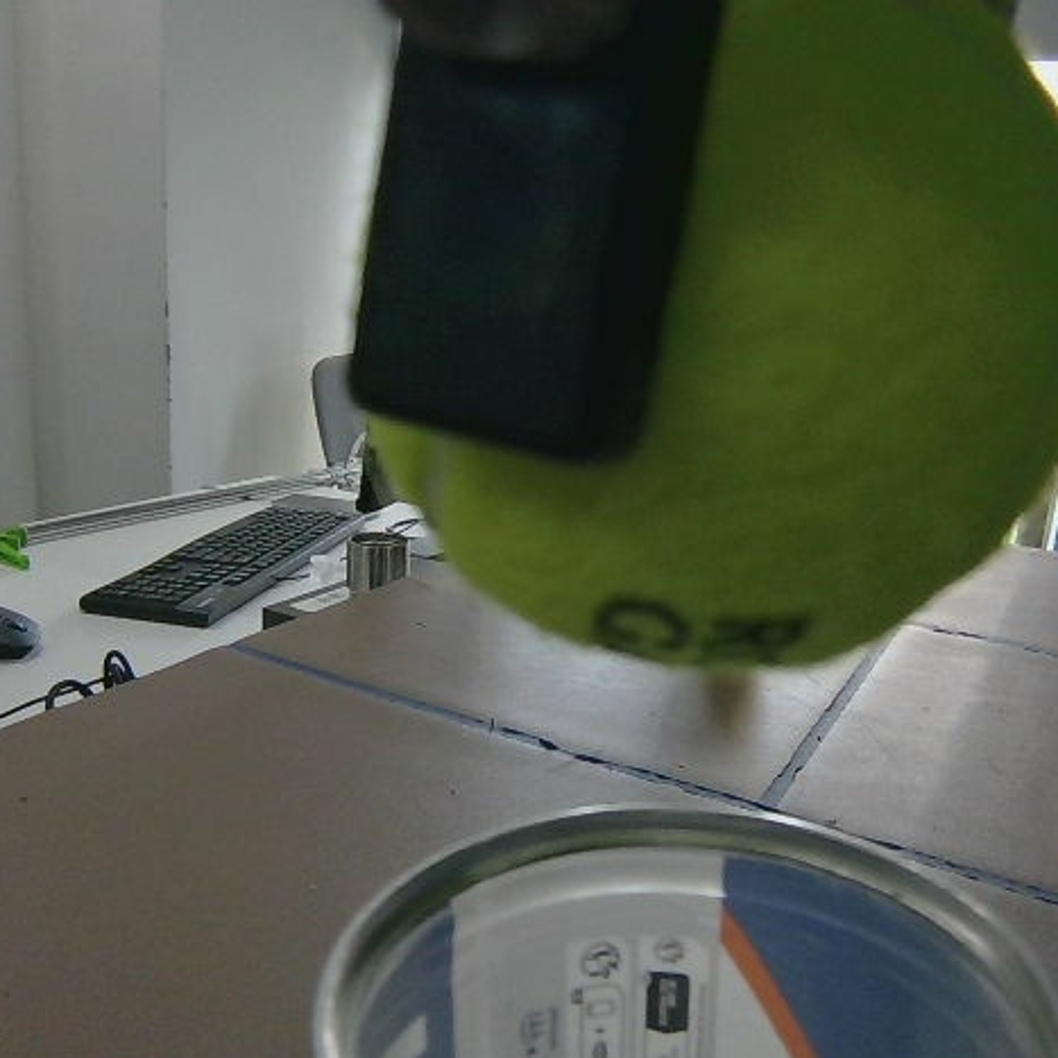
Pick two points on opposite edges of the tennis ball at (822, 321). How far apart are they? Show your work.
Physical size ≈ 7.5 cm
Opposite edges: (558, 630), (1032, 76)
Size in pixels = √((1032 − 558)² + (630 − 76)²) = 729 px
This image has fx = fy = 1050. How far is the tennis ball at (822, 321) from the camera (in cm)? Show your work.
Distance from the camera = focal length × physical size ÷ size in pixels = 1050 × 7.5 ÷ 729 = 10.8 cm
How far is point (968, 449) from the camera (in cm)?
11.0
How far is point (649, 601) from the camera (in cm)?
11.8
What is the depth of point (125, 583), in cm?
112.2
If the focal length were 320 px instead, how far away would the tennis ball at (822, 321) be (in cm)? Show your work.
Distance from the camera = focal length × physical size ÷ size in pixels = 320 × 7.5 ÷ 729 = 3.3 cm
